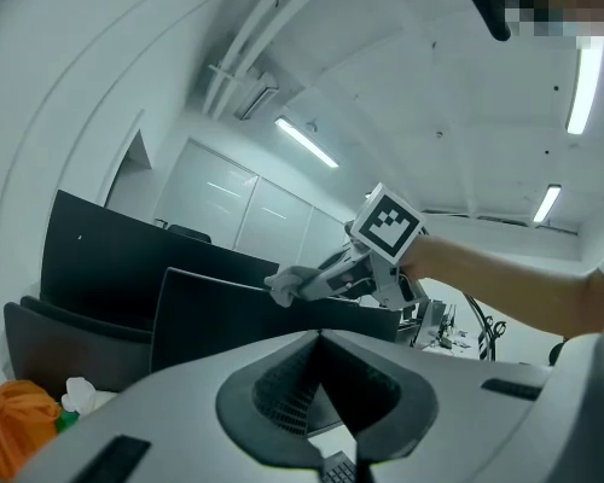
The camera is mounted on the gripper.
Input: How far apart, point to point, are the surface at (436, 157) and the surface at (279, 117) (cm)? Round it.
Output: Estimated: 266 centimeters.
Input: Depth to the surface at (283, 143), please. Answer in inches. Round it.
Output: Around 116 inches.
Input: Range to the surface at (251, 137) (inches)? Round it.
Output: Its depth is about 104 inches.
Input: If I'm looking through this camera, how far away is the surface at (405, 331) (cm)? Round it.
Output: Somewhere near 100 centimeters.
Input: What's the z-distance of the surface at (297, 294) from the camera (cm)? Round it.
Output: Roughly 26 centimeters from the viewpoint.
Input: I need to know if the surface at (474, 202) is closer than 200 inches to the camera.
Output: yes
